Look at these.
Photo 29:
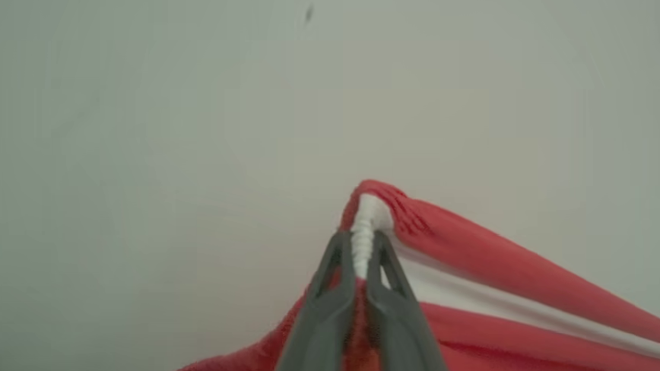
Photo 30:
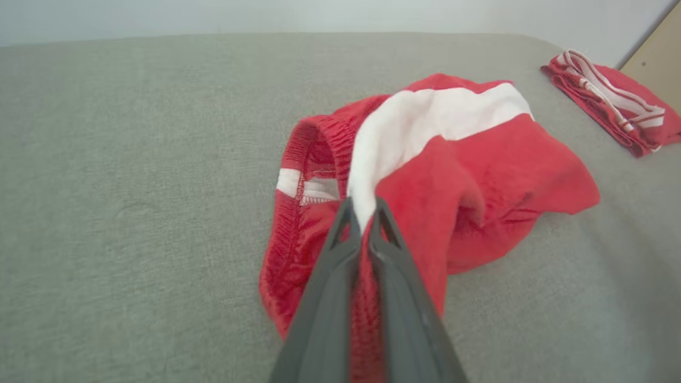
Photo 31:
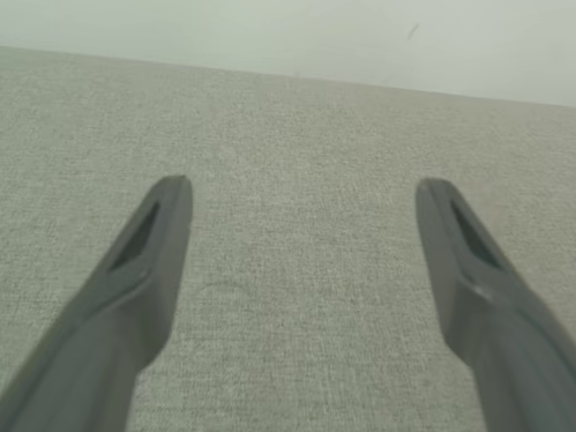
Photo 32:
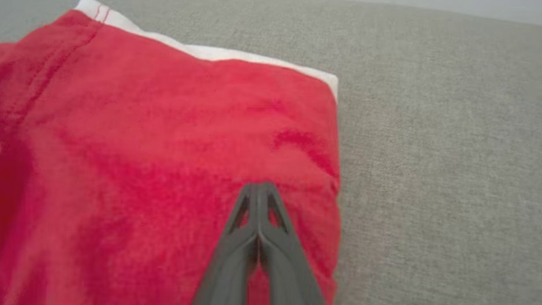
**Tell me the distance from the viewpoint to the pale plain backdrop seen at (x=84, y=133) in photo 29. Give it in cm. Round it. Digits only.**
23

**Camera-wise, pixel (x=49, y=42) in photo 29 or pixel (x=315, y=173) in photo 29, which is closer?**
pixel (x=49, y=42) in photo 29

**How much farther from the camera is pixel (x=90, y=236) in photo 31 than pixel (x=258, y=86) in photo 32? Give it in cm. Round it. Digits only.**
9

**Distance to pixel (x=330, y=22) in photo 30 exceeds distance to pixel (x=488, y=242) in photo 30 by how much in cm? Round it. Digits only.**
37

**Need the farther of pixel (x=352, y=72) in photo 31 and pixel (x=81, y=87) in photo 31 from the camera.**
pixel (x=352, y=72) in photo 31

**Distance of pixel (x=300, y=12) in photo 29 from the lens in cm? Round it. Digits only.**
24

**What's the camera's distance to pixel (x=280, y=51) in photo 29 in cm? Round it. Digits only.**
25

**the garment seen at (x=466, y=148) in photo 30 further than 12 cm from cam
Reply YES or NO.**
YES

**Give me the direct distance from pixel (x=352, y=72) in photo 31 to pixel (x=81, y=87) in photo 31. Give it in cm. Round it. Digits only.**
35

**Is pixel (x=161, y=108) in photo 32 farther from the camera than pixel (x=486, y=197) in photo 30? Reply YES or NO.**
NO

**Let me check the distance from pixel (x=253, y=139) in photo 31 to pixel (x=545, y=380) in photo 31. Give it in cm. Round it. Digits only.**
28

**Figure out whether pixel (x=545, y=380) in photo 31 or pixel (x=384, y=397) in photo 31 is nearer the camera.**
pixel (x=545, y=380) in photo 31

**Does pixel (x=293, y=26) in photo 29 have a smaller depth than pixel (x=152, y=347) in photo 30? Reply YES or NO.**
NO

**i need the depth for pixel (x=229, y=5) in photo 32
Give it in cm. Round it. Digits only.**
29

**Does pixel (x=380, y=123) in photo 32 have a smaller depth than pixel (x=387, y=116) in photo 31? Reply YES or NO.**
YES

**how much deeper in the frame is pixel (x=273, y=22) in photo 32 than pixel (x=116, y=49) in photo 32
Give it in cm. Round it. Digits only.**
10

